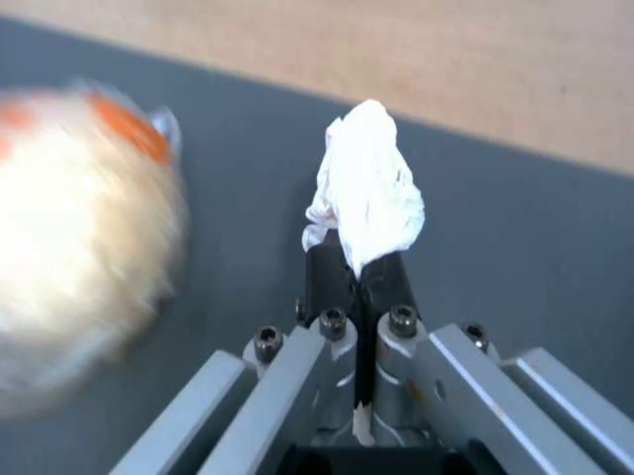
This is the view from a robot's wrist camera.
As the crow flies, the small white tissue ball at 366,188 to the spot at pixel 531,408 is 7.7 centimeters.
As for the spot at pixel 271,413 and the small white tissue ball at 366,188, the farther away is the small white tissue ball at 366,188.
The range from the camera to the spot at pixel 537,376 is 7.2 centimeters.
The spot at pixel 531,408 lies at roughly 6.1 centimeters from the camera.
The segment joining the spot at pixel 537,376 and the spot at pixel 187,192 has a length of 15.2 centimeters.
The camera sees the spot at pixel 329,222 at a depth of 13.6 centimeters.
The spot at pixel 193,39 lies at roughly 22.9 centimeters from the camera.
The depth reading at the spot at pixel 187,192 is 16.2 centimeters.
